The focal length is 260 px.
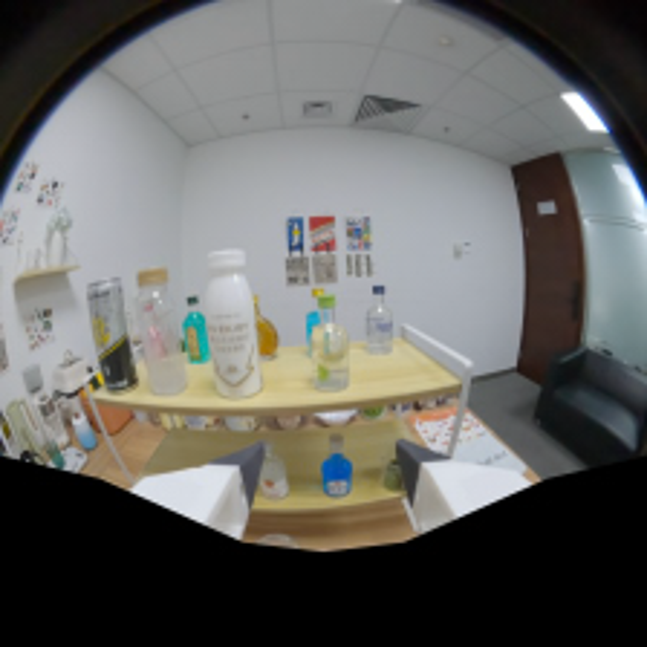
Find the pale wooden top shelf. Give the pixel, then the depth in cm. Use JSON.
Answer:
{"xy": [391, 388], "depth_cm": 25.3}

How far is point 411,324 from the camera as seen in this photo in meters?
2.17

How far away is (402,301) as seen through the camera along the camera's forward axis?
6.949ft

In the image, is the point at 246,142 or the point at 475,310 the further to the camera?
the point at 475,310

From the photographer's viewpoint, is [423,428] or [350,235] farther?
[350,235]

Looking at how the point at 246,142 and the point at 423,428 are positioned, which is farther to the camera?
the point at 246,142

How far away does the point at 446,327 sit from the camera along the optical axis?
220.6 centimetres

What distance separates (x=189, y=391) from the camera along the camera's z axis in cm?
25.7

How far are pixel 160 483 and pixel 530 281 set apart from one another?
3.25 m

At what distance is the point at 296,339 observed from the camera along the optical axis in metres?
2.10

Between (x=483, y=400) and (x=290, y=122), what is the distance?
10.213ft

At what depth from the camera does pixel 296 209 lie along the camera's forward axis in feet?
6.23

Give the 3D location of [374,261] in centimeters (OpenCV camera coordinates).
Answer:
(42.0, -53.3, 203.2)

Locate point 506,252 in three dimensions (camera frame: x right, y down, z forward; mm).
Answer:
(1997, -792, 2125)

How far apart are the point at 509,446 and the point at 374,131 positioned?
9.450 feet

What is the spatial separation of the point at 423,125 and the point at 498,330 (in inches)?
88.05

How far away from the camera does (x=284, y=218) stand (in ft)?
6.25

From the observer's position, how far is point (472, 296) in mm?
2173
